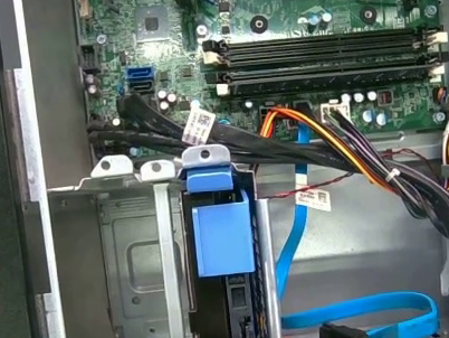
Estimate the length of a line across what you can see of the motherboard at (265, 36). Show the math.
Actual span ~ 23.9 cm
Edge pixels: (79, 36), (445, 36)
Span in the image = 445 - 79 = 366 px
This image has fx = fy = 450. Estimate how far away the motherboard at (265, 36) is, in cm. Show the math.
Distance from the camera = focal length * actual span / span in the image = 450 * 23.9 / 366 = 29.4 cm
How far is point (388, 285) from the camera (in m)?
0.329
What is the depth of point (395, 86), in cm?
30.3
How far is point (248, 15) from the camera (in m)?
0.297
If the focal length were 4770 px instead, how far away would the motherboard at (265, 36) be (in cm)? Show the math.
Distance from the camera = focal length * actual span / span in the image = 4770 * 23.9 / 366 = 311.5 cm
